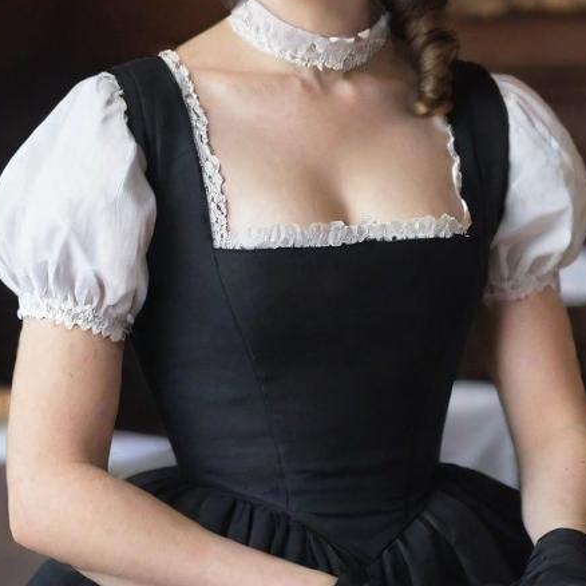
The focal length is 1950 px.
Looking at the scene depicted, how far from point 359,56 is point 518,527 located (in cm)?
44

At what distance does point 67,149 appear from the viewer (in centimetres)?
156

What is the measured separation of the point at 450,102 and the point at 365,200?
15 centimetres

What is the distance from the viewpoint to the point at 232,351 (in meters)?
1.59

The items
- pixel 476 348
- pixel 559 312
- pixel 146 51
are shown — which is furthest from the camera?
pixel 146 51

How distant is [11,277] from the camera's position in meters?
1.59

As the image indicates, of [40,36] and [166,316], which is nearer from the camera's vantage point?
[166,316]

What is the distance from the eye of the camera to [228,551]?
146 cm

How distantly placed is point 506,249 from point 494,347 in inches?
3.6

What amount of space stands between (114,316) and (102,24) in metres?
4.95

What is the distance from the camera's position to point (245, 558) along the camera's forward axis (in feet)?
4.78

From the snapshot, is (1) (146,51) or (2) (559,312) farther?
(1) (146,51)

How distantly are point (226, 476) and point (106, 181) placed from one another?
0.26 metres

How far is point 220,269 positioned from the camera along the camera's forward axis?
1.58 m

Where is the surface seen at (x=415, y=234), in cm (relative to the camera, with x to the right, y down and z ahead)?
(10, -5, 163)

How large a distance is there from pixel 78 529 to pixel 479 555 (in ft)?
1.13

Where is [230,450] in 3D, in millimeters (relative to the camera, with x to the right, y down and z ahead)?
(-51, 129, 1607)

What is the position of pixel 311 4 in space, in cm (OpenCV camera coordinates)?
(2, -25, 169)

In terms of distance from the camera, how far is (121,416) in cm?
633

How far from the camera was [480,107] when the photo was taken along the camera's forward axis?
176cm

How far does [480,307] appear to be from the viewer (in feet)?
5.75

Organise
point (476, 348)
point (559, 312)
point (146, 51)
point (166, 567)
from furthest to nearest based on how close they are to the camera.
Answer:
point (146, 51) > point (476, 348) > point (559, 312) > point (166, 567)

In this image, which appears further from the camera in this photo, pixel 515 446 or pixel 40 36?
pixel 40 36
